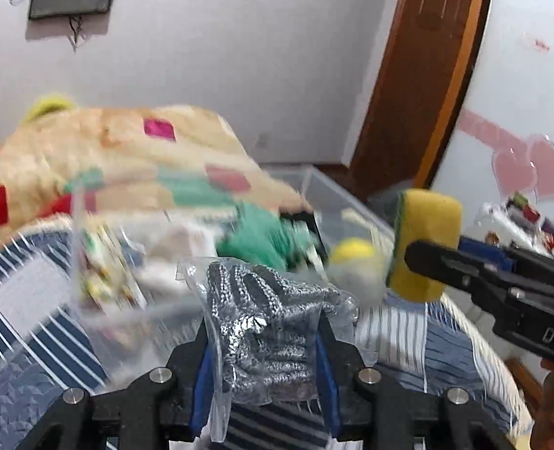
| point <196, 147> depth estimate | 71.5 cm |
| point <248, 84> depth estimate | 164.7 cm |
| point <183, 17> depth estimate | 119.5 cm |
| point <286, 412> depth estimate | 17.0 cm |
